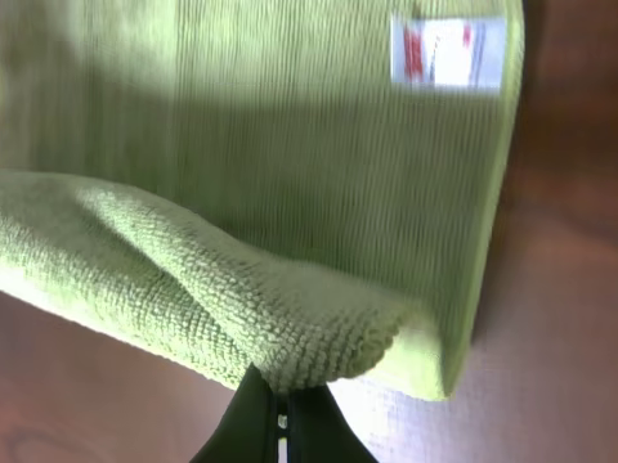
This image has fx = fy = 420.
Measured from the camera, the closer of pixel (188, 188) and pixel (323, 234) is pixel (323, 234).
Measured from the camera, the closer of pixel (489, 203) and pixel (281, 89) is pixel (489, 203).
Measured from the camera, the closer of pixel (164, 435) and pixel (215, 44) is pixel (215, 44).
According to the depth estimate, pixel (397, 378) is 16.7 centimetres from the camera.
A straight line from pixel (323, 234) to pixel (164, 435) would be 16.1 centimetres long.
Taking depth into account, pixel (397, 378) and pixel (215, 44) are 16.3 centimetres apart.
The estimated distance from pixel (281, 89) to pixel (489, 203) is 9.4 centimetres.
